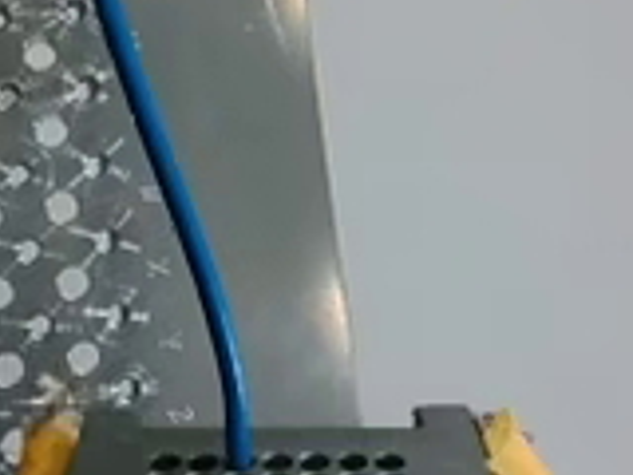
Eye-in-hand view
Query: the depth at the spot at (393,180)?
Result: 14.3 inches
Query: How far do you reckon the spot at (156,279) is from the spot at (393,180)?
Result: 3.5 inches
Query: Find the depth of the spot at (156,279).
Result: 12.3 inches
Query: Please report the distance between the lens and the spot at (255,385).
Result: 12.5 inches
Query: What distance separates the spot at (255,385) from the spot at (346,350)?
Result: 1.1 inches
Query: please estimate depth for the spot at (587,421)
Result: 14.6 inches
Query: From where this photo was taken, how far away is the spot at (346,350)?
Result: 12.8 inches
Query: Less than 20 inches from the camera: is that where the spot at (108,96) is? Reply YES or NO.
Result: YES
